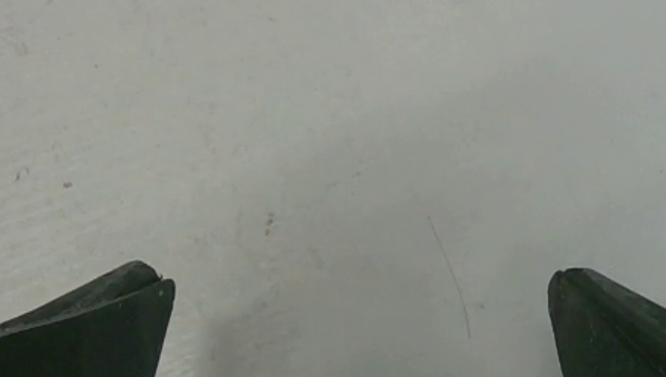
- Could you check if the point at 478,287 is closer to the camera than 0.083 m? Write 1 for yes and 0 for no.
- 0
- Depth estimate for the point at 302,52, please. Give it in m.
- That's 0.224 m.
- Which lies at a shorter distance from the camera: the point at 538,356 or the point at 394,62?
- Pretty sure it's the point at 538,356.
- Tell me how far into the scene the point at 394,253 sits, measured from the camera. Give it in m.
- It's 0.197 m away.
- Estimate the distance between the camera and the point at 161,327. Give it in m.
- It's roughly 0.149 m from the lens.
